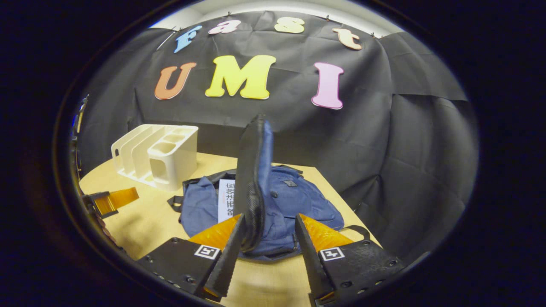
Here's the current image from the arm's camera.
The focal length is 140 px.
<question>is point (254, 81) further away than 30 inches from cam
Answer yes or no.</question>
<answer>No.</answer>
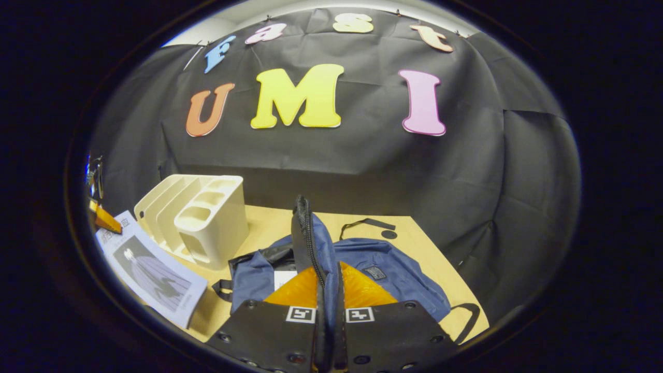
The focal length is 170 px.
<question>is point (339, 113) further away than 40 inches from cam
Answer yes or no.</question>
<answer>No.</answer>
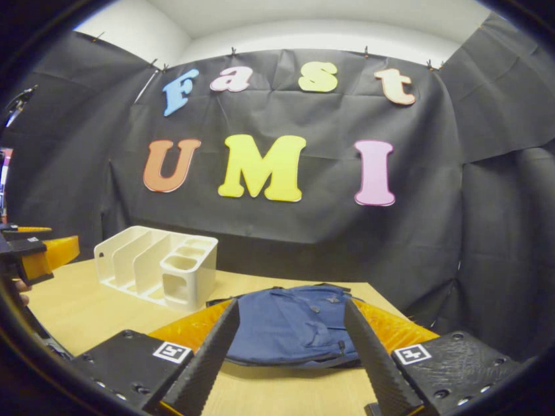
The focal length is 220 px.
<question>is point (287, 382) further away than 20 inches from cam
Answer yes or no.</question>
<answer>No.</answer>
